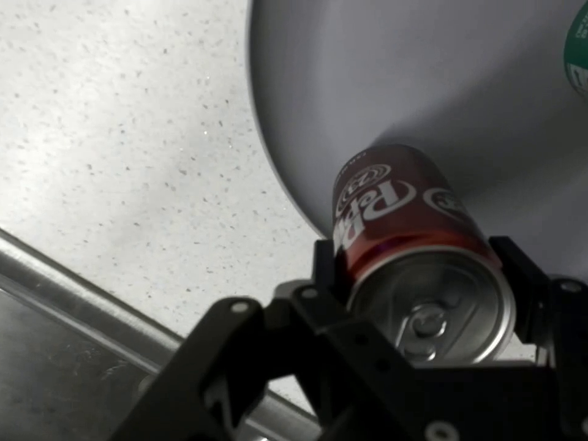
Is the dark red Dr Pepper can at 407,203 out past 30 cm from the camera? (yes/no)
No.

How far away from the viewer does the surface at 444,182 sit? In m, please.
0.18 m.

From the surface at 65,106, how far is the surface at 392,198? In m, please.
0.19 m.

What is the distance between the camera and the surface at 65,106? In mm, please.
246 mm.

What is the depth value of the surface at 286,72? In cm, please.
22 cm.

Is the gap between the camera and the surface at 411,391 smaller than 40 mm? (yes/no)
No.

